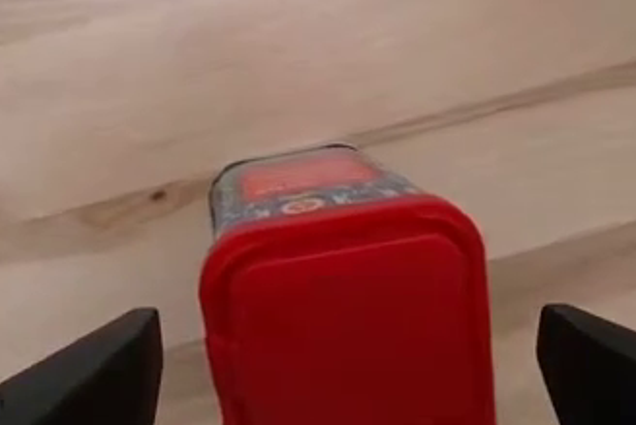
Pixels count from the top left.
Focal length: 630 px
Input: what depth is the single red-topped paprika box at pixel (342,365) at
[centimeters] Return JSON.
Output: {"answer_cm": 10.4}
